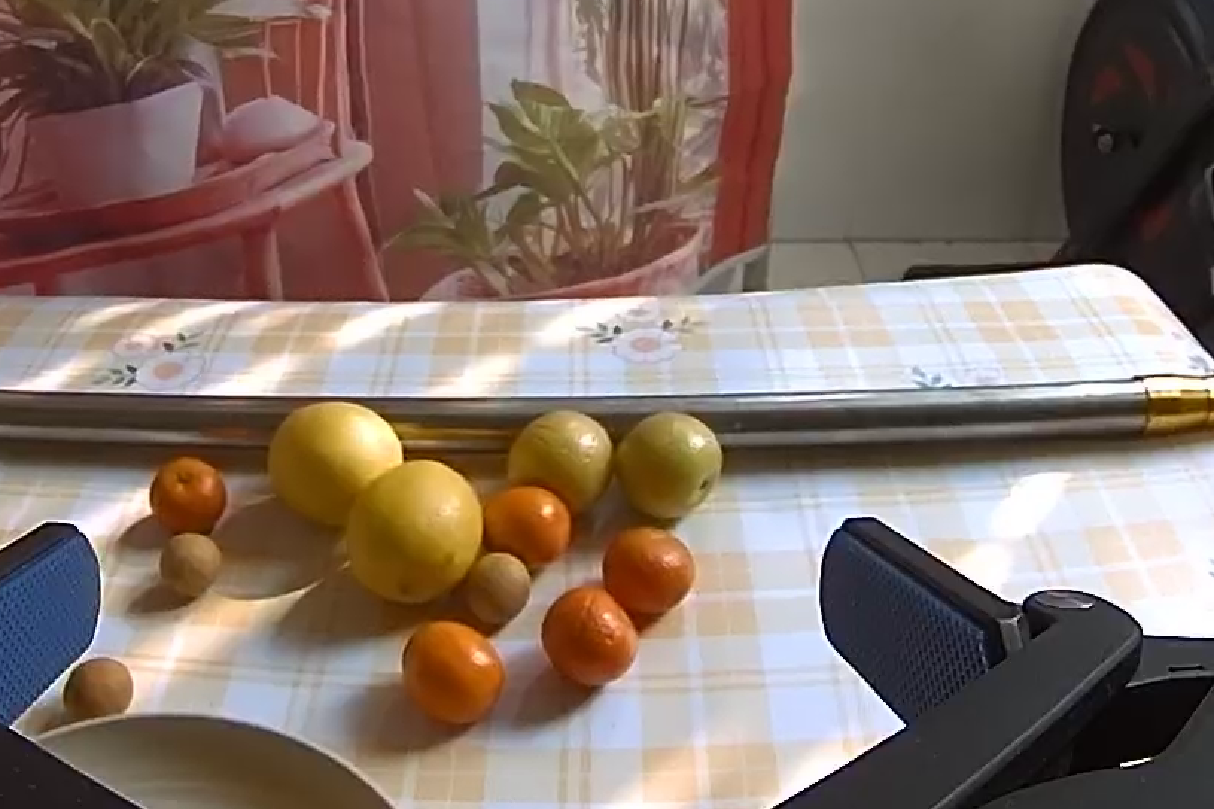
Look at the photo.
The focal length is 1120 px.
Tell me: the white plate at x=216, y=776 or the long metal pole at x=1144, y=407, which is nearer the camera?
the white plate
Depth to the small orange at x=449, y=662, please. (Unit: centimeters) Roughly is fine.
38 cm
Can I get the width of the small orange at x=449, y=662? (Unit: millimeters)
39 mm
